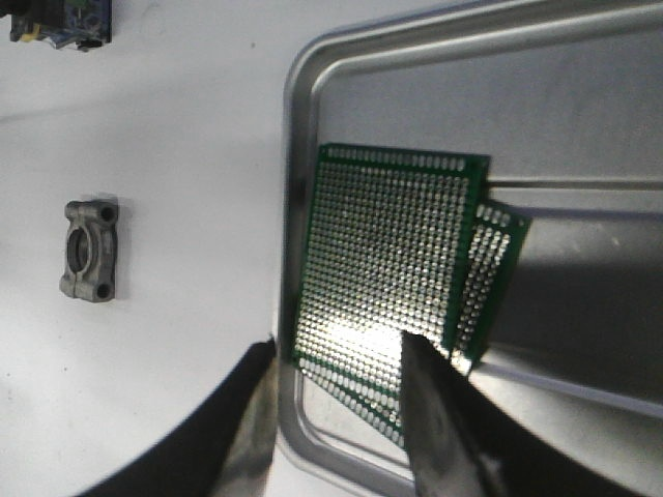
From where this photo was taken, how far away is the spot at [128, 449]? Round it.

26 cm

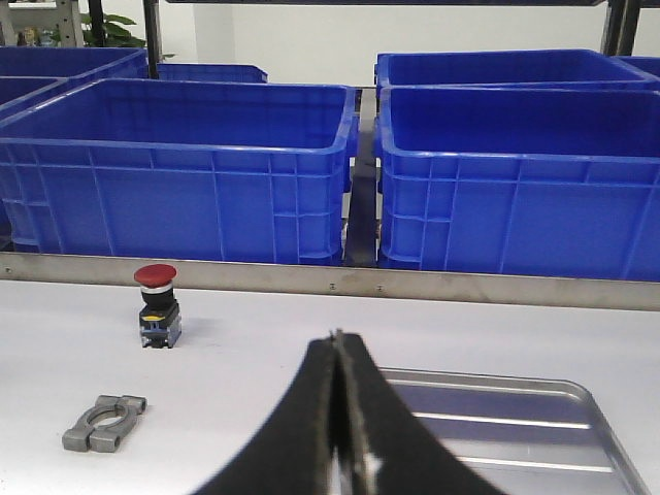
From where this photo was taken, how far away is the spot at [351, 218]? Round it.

70 cm

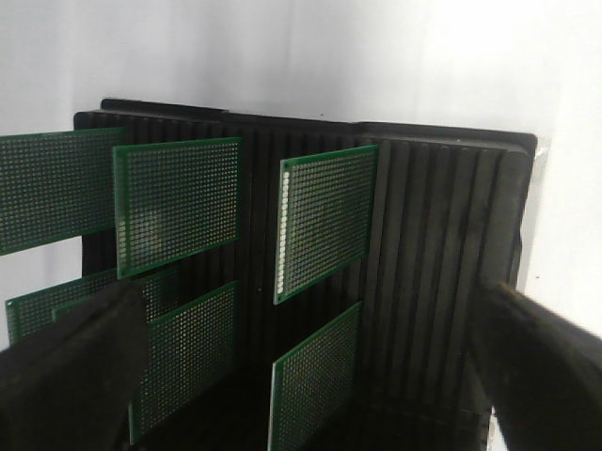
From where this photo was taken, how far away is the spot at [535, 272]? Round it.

25 cm

